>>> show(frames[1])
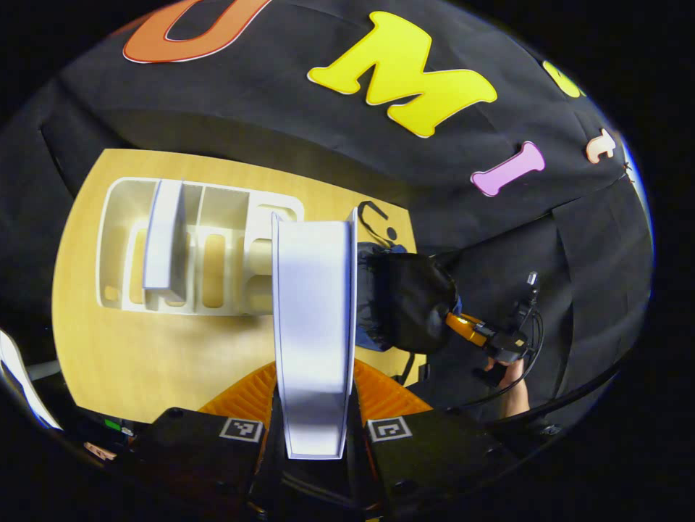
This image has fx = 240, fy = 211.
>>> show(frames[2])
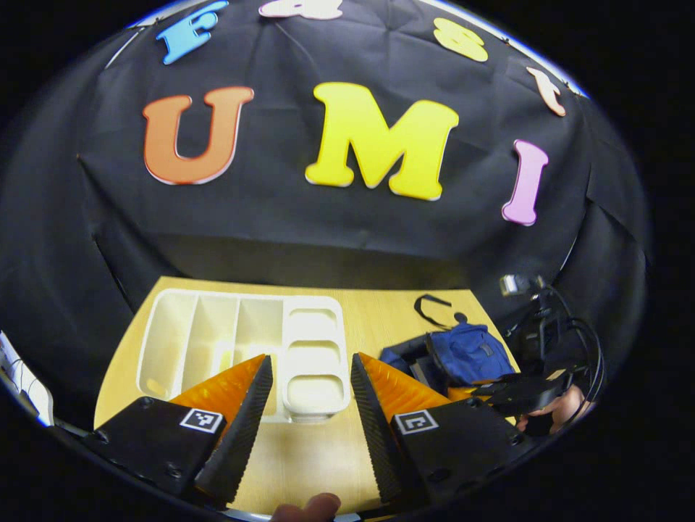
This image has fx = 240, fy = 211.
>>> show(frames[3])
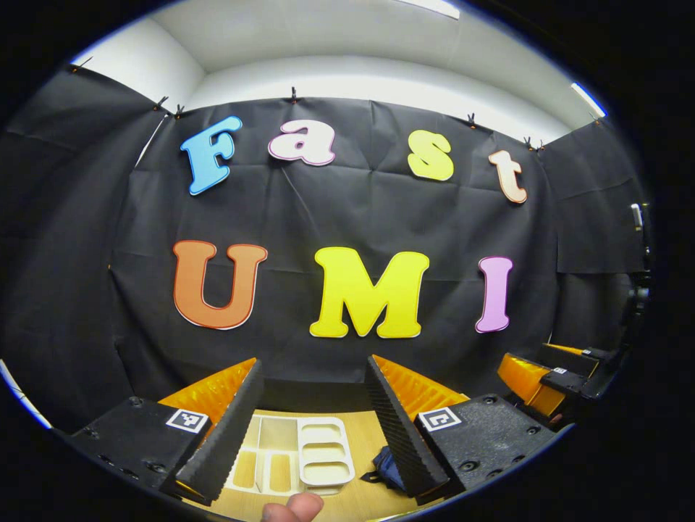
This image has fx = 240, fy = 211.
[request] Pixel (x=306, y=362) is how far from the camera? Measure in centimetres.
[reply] 60.6
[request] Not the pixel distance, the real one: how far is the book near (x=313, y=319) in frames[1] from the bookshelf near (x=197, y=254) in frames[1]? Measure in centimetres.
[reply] 42.6
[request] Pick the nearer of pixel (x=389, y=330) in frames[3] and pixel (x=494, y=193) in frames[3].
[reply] pixel (x=389, y=330) in frames[3]
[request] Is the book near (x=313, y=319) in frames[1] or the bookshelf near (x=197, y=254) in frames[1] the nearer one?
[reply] book
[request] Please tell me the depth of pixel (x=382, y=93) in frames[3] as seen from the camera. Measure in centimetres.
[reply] 72.3
